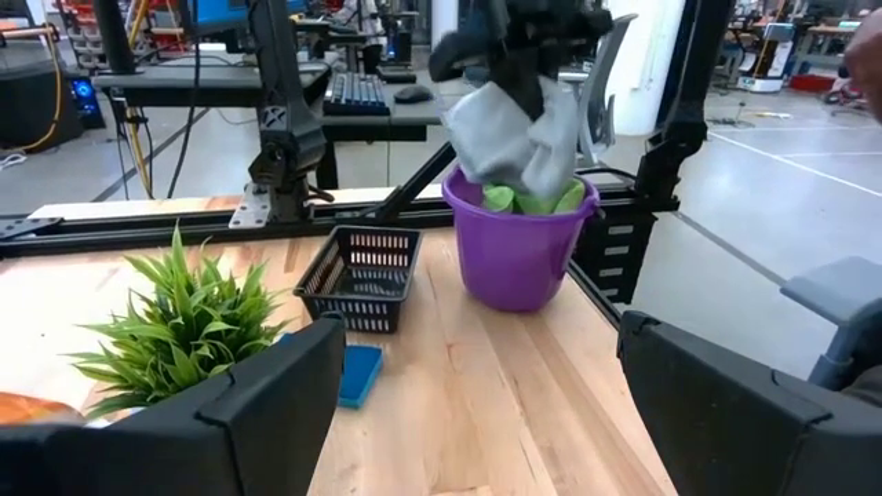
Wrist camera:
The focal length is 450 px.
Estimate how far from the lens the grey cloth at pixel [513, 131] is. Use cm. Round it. around 42 centimetres
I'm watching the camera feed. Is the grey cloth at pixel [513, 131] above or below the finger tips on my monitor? above
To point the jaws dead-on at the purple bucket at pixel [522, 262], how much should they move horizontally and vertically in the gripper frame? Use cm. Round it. 7 centimetres to the right, then 11 centimetres down
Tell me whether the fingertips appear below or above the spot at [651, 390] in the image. above
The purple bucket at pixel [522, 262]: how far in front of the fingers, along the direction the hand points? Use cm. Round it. around 33 centimetres
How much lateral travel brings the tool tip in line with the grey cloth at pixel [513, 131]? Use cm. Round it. 5 centimetres to the right
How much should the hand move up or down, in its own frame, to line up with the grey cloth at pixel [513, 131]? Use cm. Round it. 2 centimetres up
